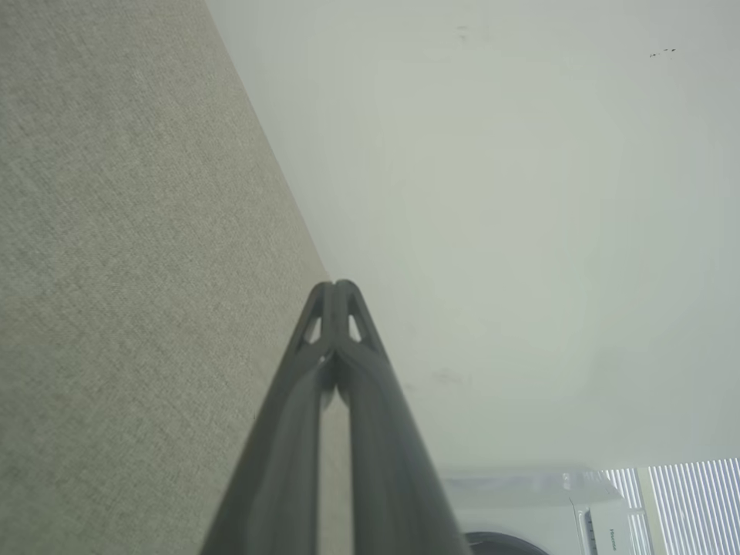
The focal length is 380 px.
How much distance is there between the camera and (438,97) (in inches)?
22.16

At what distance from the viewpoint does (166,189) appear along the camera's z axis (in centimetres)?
22.0

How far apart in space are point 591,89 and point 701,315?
0.596m

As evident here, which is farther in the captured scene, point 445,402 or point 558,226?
point 445,402

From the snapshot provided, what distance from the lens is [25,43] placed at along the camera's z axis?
0.148m

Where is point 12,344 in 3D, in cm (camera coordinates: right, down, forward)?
(-13.2, 2.5, 12.9)

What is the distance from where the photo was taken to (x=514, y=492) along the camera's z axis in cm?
126.0

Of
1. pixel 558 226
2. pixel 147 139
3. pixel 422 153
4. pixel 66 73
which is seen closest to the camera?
pixel 66 73

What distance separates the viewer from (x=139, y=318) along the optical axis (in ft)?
0.604

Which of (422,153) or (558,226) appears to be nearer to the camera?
(422,153)

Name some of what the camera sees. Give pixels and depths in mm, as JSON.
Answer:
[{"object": "white appliance", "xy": [539, 504], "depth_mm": 1230}]

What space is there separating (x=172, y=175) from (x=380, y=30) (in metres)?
0.419

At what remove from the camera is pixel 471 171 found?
634 millimetres

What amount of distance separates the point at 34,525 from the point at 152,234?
137 mm

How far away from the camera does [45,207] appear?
14.6 centimetres

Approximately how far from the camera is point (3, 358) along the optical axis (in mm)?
126

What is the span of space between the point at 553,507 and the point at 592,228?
981 millimetres

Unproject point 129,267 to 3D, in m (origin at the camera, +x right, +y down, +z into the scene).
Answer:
(-0.121, -0.005, 0.183)
